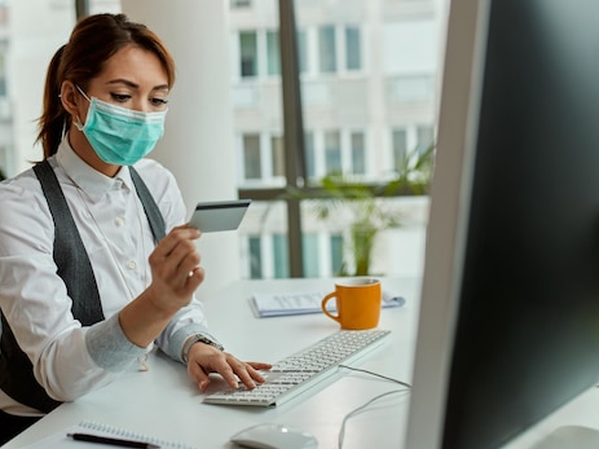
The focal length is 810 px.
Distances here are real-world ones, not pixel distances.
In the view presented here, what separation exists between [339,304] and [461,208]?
3.42ft

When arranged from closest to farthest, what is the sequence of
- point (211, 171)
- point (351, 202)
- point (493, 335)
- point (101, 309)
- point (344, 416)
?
point (493, 335), point (344, 416), point (101, 309), point (211, 171), point (351, 202)

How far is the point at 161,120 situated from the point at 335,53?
2.89m

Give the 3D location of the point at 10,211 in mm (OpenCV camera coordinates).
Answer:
(-512, -23, 1428)

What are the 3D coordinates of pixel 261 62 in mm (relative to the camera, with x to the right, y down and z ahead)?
(-212, -912, 4535)

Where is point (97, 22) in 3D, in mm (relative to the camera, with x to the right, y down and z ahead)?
(-416, -416, 1654)

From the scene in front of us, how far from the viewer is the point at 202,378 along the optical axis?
131cm

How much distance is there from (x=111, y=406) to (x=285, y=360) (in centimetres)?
30

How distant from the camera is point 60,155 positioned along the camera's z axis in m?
1.63

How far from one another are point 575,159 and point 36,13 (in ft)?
15.1

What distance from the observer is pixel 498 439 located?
712 mm

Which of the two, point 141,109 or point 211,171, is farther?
point 211,171

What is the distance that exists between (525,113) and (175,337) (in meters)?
0.98

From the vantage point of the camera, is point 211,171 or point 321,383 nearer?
point 321,383

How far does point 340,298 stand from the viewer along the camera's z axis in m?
1.63

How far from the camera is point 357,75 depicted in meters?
4.46

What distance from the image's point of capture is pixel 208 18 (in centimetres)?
326

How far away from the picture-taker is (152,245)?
5.62 ft

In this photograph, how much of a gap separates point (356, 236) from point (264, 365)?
2.81 m

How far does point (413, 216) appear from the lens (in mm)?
4451

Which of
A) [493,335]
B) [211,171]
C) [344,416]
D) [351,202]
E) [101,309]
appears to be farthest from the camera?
[351,202]

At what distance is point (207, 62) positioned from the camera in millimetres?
3273

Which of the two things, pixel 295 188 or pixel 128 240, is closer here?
pixel 128 240
